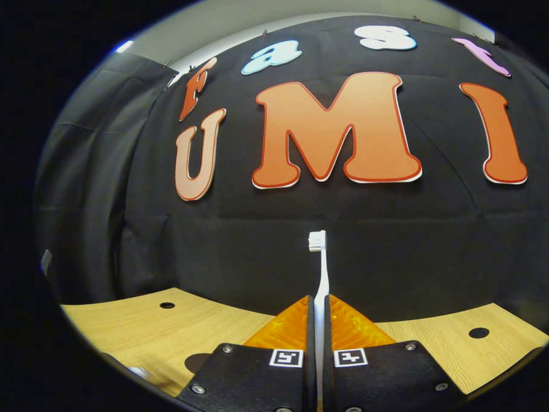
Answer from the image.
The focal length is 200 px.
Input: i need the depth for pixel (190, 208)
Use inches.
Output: 23.7
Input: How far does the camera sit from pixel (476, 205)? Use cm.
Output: 22.5
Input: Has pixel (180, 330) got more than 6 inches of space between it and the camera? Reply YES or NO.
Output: YES
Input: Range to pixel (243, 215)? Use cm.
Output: 49.1
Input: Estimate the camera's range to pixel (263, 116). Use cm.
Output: 45.4
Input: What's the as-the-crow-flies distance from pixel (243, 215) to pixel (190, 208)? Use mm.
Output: 231
